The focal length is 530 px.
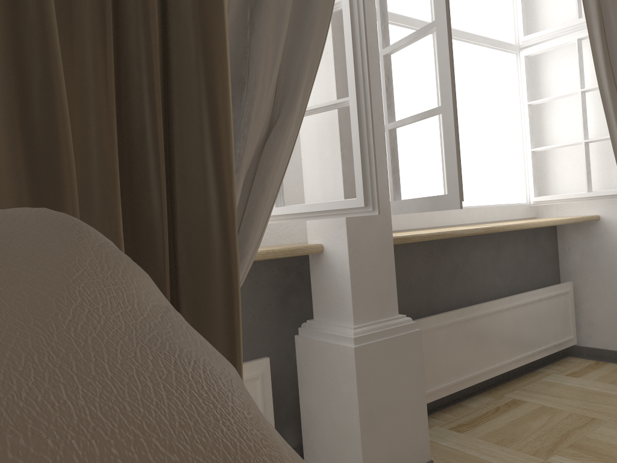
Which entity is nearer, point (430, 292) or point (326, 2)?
point (326, 2)

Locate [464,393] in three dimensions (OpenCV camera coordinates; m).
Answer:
(0.74, 0.77, 2.53)

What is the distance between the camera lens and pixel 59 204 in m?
0.70

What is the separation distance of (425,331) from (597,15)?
4.41 feet

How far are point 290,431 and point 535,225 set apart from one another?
148 centimetres

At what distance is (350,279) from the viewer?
64.7 inches

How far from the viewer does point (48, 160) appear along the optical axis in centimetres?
70

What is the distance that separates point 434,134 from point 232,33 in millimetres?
1830

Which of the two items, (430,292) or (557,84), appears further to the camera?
(557,84)

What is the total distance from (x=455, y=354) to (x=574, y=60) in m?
1.82

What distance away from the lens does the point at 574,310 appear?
9.78ft

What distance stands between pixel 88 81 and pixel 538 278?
275cm

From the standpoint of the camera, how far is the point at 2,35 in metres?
0.69

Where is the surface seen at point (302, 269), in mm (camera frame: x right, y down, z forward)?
(-21, 142, 1987)

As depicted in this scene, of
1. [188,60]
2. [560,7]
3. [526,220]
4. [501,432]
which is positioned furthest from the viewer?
[560,7]

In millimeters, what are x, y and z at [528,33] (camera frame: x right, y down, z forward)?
(1305, -1173, 3167)

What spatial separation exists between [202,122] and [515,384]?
2347 mm

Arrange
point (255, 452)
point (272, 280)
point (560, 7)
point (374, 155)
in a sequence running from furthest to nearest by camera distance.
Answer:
point (560, 7), point (272, 280), point (374, 155), point (255, 452)

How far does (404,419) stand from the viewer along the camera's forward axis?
169 centimetres

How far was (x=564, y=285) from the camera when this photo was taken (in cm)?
292

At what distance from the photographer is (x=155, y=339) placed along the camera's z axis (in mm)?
215

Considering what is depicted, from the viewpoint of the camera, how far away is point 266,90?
1.04 meters

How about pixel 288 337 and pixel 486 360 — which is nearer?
pixel 288 337
